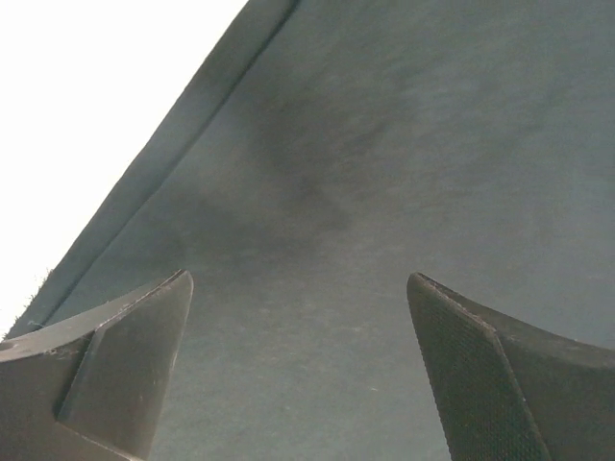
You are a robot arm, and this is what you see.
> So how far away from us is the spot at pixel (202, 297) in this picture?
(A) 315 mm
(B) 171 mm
B
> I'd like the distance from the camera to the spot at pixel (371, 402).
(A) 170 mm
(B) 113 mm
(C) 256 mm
C
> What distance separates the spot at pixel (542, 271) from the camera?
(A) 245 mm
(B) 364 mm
A
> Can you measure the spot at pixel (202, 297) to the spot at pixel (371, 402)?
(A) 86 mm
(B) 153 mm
B
